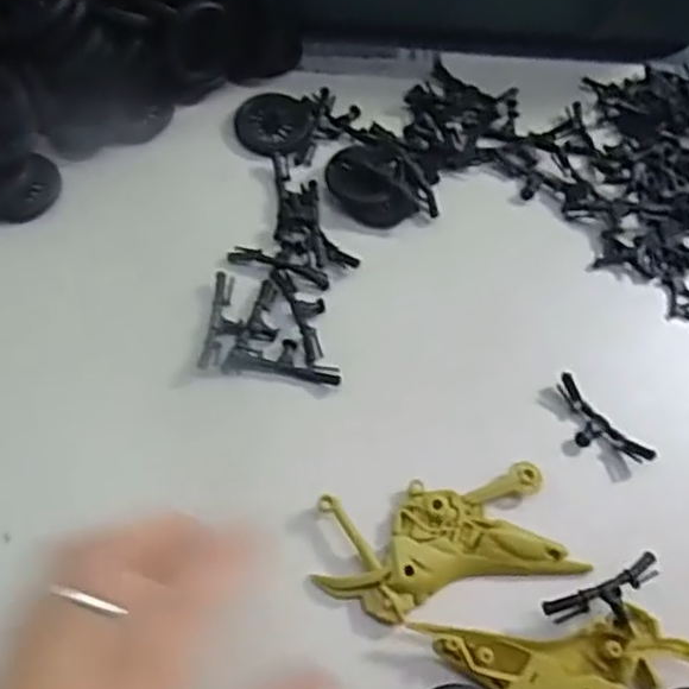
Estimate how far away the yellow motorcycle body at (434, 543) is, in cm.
29.8
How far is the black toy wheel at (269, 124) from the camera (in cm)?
38.5
